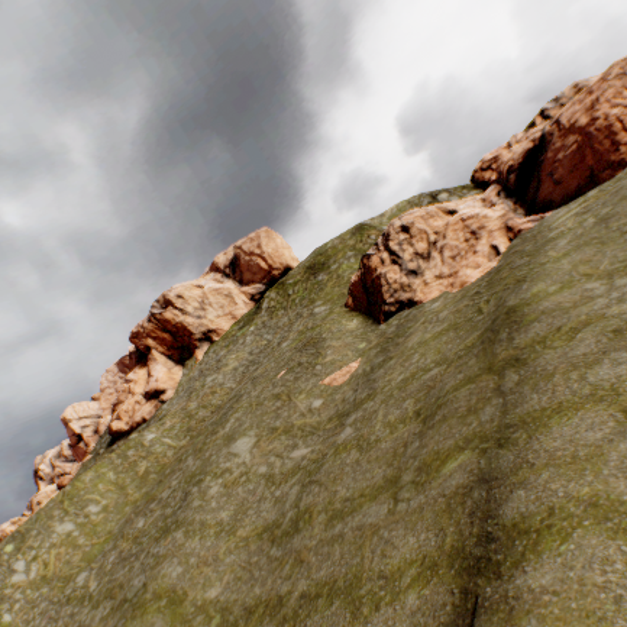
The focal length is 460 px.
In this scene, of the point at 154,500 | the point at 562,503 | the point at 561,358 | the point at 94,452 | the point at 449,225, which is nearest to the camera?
the point at 562,503

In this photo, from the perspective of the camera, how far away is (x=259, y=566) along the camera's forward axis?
589 inches

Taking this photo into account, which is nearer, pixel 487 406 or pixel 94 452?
pixel 487 406

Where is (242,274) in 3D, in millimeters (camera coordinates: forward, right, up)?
(67443, -10289, 5289)

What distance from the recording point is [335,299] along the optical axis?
4349 centimetres

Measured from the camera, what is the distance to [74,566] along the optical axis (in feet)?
83.2

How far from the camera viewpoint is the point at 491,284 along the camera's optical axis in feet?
70.4

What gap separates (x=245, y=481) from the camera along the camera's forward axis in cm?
2175

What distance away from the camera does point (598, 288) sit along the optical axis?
13.5m

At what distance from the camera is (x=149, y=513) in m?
26.2

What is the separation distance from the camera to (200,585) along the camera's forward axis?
16.2 m

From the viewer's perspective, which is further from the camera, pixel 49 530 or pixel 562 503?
pixel 49 530

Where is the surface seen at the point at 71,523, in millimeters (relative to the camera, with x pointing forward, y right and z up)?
(29101, -15808, -13792)

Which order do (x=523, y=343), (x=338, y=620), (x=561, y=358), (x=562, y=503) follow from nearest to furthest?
1. (x=562, y=503)
2. (x=338, y=620)
3. (x=561, y=358)
4. (x=523, y=343)

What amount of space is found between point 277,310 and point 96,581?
113ft

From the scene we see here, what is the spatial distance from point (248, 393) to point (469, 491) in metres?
25.4

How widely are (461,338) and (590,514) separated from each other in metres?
12.3

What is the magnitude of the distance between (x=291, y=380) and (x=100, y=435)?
4790 cm

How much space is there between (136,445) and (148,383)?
25105 mm

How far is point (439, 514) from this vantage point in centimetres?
1002

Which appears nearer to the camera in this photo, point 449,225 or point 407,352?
point 407,352

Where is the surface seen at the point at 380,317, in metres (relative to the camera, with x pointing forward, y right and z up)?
(31.94, 4.55, -0.45)

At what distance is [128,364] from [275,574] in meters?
65.7
